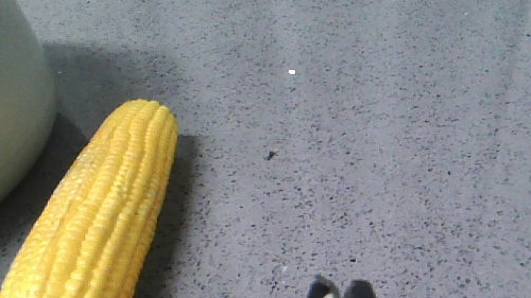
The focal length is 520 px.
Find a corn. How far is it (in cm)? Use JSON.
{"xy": [70, 281], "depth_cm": 21.4}
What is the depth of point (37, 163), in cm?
33.1
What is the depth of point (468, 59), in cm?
40.6
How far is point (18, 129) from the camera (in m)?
0.281
